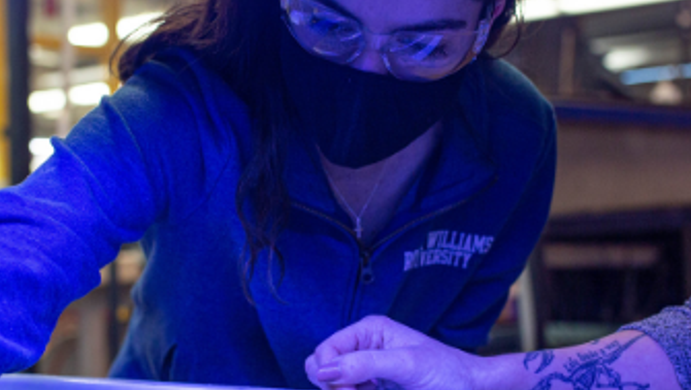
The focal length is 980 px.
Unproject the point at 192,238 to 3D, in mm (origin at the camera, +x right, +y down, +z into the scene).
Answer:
(-192, 55, 1221)

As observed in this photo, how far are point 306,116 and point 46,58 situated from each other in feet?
26.8

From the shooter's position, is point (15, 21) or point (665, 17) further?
point (665, 17)

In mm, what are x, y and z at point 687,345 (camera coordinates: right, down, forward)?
(396, 175, 1138)

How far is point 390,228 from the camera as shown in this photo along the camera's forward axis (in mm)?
1226

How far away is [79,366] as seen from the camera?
4137 mm

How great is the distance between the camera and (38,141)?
14.7 ft

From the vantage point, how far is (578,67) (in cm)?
1049

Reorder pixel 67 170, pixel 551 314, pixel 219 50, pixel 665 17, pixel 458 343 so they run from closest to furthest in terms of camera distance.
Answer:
1. pixel 67 170
2. pixel 219 50
3. pixel 458 343
4. pixel 551 314
5. pixel 665 17

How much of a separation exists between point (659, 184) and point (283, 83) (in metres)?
3.22

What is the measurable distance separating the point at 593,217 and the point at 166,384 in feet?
7.16

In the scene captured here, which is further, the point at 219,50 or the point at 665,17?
the point at 665,17

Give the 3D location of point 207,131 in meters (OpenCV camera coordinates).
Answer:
(-0.16, -0.07, 1.14)

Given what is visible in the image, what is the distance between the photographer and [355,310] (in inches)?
49.0

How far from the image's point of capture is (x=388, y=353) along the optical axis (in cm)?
94

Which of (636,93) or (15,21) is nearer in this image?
(15,21)

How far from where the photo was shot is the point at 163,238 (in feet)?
4.13

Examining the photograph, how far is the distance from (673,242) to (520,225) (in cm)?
187

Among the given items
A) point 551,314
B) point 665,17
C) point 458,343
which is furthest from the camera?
point 665,17

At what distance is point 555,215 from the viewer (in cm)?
315

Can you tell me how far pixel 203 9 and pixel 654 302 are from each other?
89.0 inches

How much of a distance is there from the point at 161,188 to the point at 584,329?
2295 mm

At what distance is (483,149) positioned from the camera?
4.14 feet
